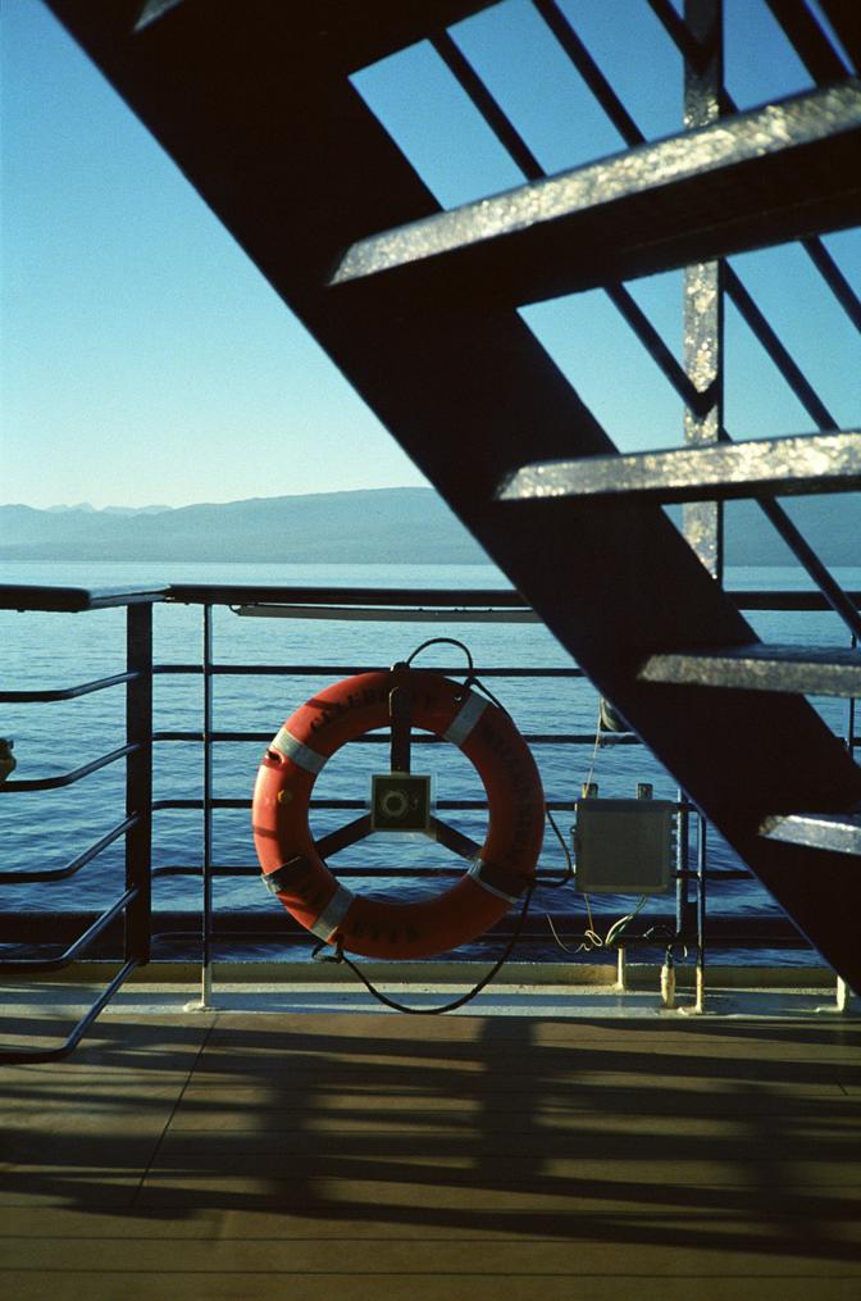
| estimated depth of the gray electrical box near 623,846 | 4.50 metres. |
| the point at 329,226 depth | 3.04 metres. |
| distance between the horizontal railing bar near 433,873 and the gray electrical box near 623,846 | 0.51 metres. |
| lens-to-horizontal railing bar near 433,873 distance | 4.60 metres. |
| the railing post near 205,831 z distance from camera | 4.57 metres. |
| direct distance the railing post near 205,831–the orange life ring near 388,915 | 0.54 metres. |
